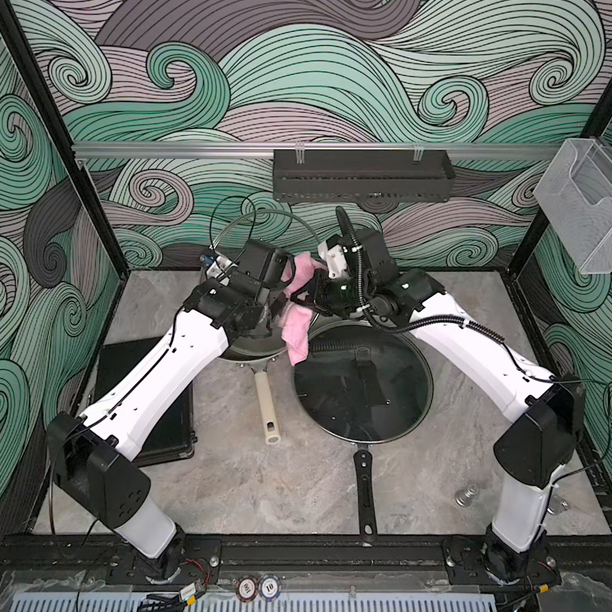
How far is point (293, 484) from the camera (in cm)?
84.3
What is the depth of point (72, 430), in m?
0.428
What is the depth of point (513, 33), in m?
0.808
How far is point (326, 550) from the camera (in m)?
0.768
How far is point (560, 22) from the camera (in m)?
0.785
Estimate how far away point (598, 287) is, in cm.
94.1
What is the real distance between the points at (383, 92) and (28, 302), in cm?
87.2
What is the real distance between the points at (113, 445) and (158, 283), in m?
0.840
